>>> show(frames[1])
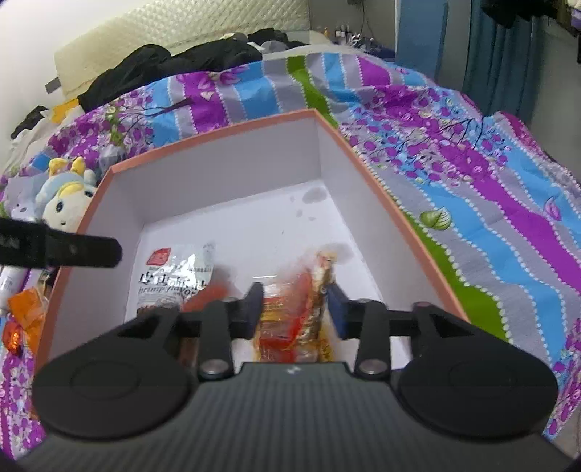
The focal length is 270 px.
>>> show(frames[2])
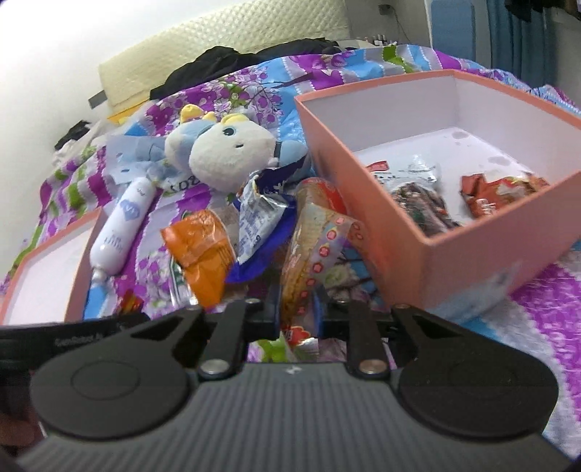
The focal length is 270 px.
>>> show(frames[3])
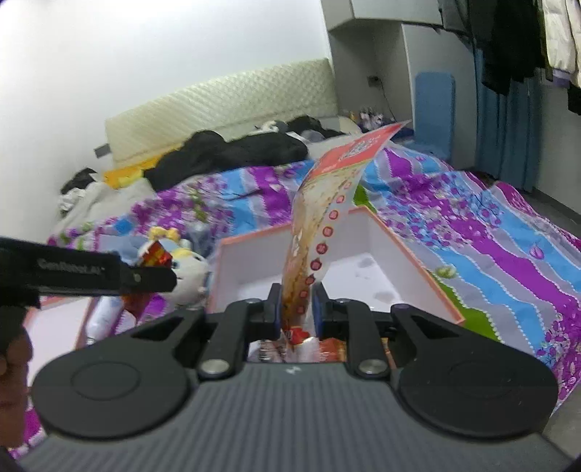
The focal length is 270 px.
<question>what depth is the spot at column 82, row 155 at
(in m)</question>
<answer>1.742 m</answer>
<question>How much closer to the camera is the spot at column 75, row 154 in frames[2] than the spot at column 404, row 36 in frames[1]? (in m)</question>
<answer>0.421 m</answer>
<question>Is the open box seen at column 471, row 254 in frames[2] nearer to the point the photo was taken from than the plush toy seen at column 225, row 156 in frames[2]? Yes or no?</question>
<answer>yes</answer>
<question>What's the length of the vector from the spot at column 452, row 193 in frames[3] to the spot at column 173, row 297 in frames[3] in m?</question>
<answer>0.767 m</answer>
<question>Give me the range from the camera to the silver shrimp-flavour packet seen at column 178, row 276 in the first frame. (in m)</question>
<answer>0.270 m</answer>
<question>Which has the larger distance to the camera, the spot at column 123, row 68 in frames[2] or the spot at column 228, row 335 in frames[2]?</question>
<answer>the spot at column 123, row 68 in frames[2]</answer>
